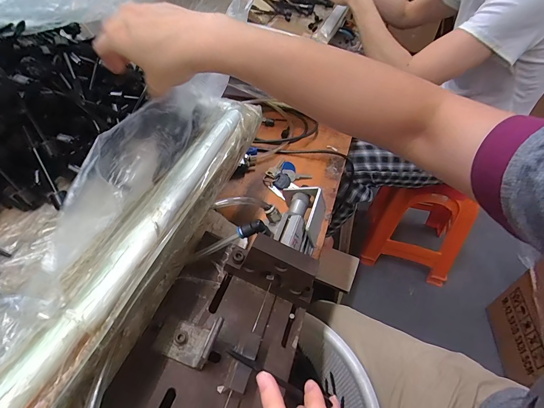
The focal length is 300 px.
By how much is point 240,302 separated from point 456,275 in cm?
112.7

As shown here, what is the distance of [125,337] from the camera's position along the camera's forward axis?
0.947 ft

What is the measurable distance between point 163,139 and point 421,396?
0.474 m

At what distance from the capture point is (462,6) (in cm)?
73.4

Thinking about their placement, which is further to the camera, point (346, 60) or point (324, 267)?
point (324, 267)

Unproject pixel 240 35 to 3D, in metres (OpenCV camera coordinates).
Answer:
(-0.025, -0.131, 0.234)

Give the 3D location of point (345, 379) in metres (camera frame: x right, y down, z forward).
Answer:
(0.123, 0.294, 0.506)

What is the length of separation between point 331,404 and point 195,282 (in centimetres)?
17.6

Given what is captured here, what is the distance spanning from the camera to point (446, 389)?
1.356ft

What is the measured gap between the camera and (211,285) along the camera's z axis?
332 millimetres

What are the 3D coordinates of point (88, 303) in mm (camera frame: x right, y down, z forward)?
(-125, 68, 205)

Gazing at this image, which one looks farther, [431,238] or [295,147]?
[431,238]

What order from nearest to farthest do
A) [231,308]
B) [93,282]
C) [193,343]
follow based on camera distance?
[93,282], [193,343], [231,308]

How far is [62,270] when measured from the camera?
0.792 feet

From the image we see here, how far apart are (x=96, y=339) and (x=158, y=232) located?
0.088 meters

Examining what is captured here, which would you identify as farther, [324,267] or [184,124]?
[324,267]

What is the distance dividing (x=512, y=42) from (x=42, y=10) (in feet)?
2.541

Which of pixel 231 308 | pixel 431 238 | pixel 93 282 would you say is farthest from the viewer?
pixel 431 238

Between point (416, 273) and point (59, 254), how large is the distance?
127.4 centimetres

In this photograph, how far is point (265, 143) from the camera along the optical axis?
0.606 metres

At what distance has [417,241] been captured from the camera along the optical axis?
57.03 inches

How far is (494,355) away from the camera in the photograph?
1018 millimetres

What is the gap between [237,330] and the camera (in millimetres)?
310
